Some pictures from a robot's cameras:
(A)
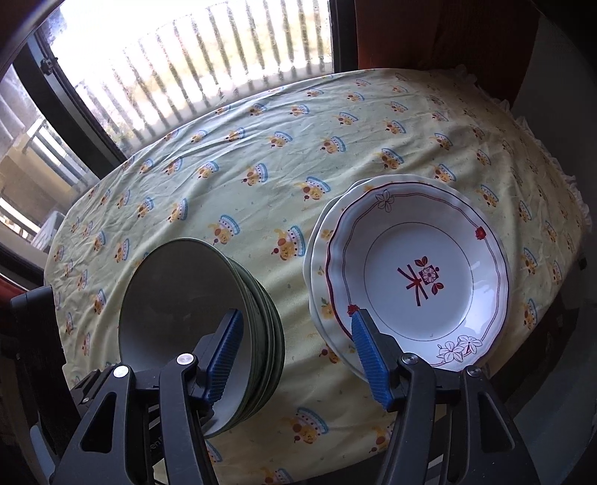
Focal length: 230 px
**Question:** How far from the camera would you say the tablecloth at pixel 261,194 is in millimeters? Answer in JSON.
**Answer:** {"estimate_mm": 277}

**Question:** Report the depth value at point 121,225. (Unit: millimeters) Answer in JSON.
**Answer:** {"estimate_mm": 297}

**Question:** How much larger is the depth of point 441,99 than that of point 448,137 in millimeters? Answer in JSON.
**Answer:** {"estimate_mm": 58}

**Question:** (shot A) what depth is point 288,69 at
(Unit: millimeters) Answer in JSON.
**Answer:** {"estimate_mm": 1576}

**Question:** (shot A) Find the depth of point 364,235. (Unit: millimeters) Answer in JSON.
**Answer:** {"estimate_mm": 195}

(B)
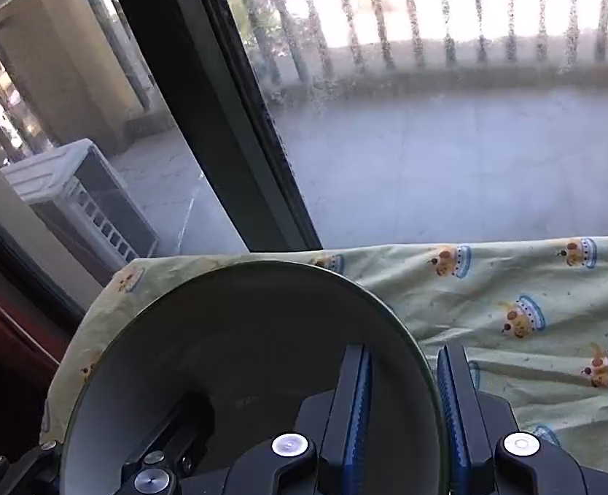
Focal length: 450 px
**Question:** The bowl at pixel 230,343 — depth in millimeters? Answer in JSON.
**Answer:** {"estimate_mm": 142}

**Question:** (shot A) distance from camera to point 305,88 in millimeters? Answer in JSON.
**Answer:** {"estimate_mm": 377}

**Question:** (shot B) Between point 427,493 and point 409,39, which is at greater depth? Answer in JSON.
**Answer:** {"estimate": "point 409,39"}

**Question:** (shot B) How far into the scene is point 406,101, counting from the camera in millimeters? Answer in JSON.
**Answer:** {"estimate_mm": 525}

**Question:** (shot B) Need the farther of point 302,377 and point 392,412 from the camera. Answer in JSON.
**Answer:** {"estimate": "point 302,377"}

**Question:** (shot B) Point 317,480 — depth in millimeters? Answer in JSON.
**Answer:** {"estimate_mm": 75}

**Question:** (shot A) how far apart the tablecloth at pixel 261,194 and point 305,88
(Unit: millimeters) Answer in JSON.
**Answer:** {"estimate_mm": 287}

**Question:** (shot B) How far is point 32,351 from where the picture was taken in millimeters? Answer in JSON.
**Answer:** {"estimate_mm": 884}

